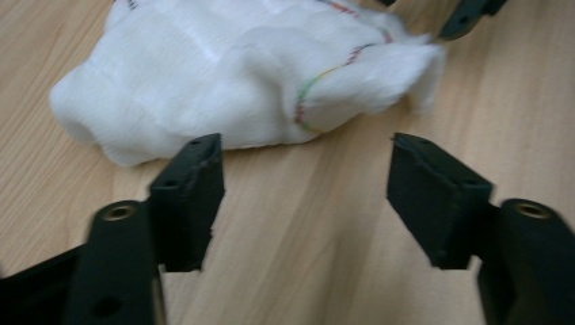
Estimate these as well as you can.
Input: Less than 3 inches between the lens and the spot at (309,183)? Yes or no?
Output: no
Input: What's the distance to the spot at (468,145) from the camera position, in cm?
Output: about 14.1 centimetres
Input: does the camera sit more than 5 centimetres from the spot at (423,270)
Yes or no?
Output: yes
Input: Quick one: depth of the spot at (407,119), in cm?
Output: about 14.9 centimetres
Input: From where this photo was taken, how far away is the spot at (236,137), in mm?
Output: about 142 millimetres
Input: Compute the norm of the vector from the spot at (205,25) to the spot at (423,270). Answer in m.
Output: about 0.154 metres
